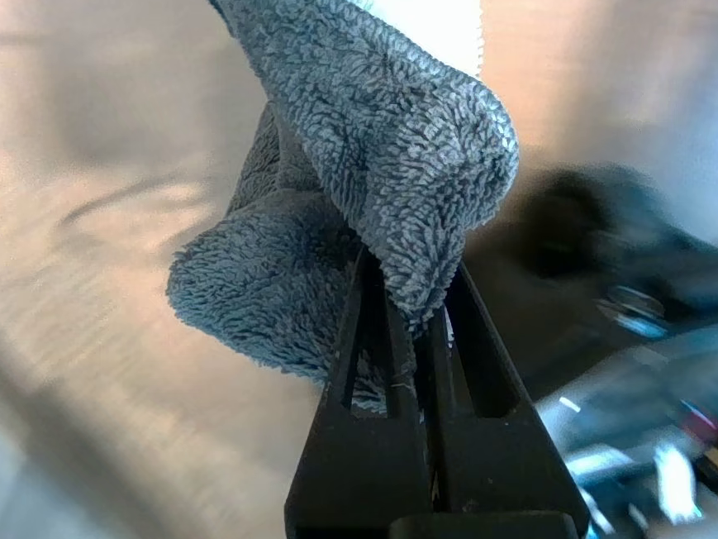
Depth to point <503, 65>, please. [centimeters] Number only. 45.7
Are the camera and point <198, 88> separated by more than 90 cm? no
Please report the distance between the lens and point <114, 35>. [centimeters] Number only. 37.1
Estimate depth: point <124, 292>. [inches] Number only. 20.3
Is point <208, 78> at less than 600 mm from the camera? yes
